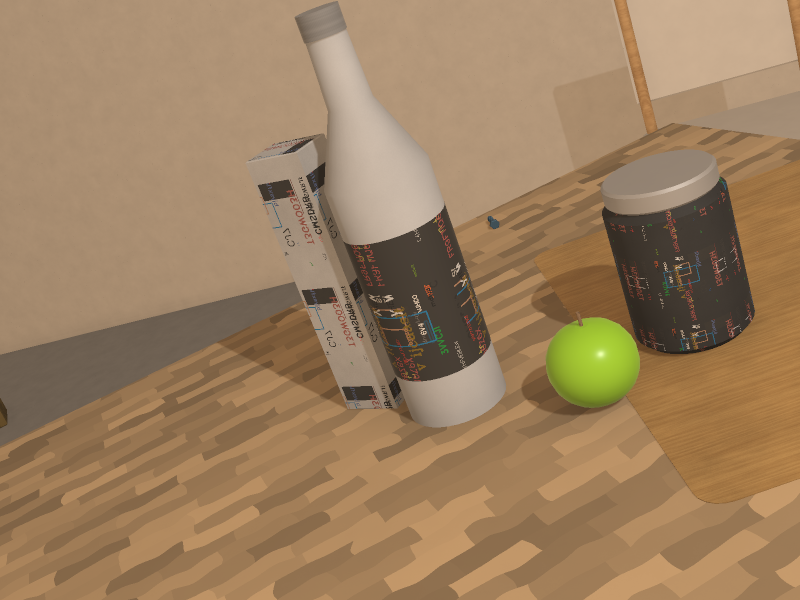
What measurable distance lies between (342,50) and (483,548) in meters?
0.323

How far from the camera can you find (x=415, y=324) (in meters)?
0.679

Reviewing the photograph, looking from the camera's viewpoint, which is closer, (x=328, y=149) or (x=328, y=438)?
(x=328, y=149)

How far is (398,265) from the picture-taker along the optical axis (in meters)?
0.661

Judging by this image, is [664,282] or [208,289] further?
[208,289]

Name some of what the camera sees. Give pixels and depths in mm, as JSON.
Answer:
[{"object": "jar", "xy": [677, 251], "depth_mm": 650}]

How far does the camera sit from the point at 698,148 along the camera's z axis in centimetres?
105.7

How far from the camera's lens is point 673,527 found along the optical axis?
53.5cm

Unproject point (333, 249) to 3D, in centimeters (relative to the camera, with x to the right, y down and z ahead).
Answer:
(-4.8, -3.7, 70.9)

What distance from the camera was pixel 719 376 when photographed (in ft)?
2.135

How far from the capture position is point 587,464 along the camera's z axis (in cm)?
61.3

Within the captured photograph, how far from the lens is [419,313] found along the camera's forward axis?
2.215 feet

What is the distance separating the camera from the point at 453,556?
577 millimetres

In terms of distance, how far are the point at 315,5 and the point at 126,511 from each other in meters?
2.825

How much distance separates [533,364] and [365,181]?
20.9 centimetres

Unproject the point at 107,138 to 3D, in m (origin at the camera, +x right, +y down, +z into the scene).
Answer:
(-1.105, -0.610, 3.706)

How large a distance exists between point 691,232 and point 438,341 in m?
0.184

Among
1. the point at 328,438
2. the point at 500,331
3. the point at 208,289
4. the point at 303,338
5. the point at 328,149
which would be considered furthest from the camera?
the point at 208,289
